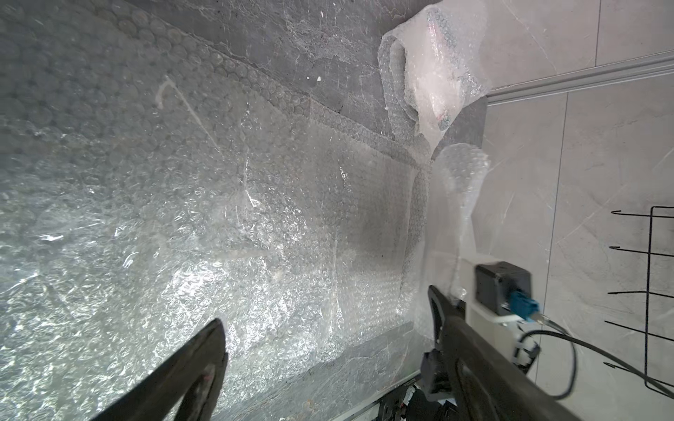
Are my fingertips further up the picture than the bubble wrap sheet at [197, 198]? No.
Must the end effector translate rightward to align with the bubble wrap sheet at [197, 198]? No.
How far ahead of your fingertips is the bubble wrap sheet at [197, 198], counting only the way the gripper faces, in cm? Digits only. 11.5
